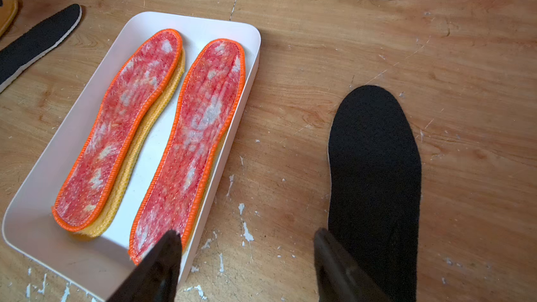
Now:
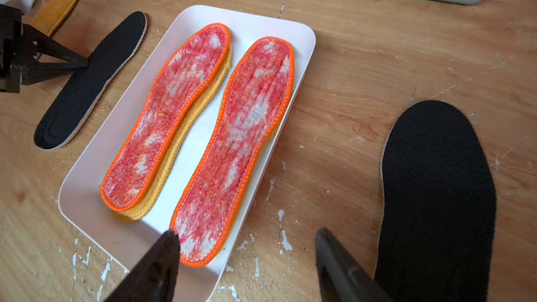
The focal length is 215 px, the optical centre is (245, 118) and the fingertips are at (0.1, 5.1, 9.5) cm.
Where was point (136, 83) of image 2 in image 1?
[85, 95]
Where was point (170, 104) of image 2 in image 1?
[125, 113]
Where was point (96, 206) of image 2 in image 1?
[49, 229]
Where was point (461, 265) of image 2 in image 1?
[396, 226]
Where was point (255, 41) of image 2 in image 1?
[207, 44]
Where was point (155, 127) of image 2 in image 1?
[109, 139]
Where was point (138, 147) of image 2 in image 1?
[92, 162]
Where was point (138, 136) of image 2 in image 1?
[91, 150]
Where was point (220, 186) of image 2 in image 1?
[179, 189]
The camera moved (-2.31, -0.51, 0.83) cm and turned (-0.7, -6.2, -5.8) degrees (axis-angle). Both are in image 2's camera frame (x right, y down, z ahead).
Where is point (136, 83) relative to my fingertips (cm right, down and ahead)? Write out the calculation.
Match in image 1: (85, 95)
Lens distortion: small
Corrected for the turn = (85, 95) rotated by (0.7, 6.2, 5.8) degrees = (121, 80)
Shift in x = 121 - 136 = -15 px
Pixels from centre = 121 - 245 = -124 px
Depth = (focal length * move right - pixels from centre * move ahead) / shift = (215 * (-2.31) - (-124) * 0.83) / (-15) = (-496.65 - (-102.92)) / (-15) = -393.73 / (-15) = 26.2 cm
Right of the camera ~ -13.3 cm
Down from the camera ~ -4.0 cm
From the fingertips = (right, down, depth) - fingertips = (-13.3, -4.0, 26.2) - (0.1, 5.1, 9.5) = (-13.4, -9.1, 16.7) cm
Is that point where the fingertips would close? no
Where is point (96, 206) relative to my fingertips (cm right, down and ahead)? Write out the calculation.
Match in image 1: (49, 229)
Lens distortion: small
Corrected for the turn = (49, 229) rotated by (0.7, 6.2, 5.8) degrees = (80, 199)
Shift in x = 80 - 96 = -16 px
Pixels from centre = 80 - 245 = -165 px
Depth = (focal length * move right - pixels from centre * move ahead) / shift = (215 * (-2.31) - (-165) * 0.83) / (-16) = (-496.65 - (-136.95)) / (-16) = -359.7 / (-16) = 22.5 cm
Right of the camera ~ -15.6 cm
Down from the camera ~ 8.6 cm
From the fingertips = (right, down, depth) - fingertips = (-15.6, 8.6, 22.5) - (0.1, 5.1, 9.5) = (-15.7, 3.5, 13.0) cm
Is that point where the fingertips would close? no
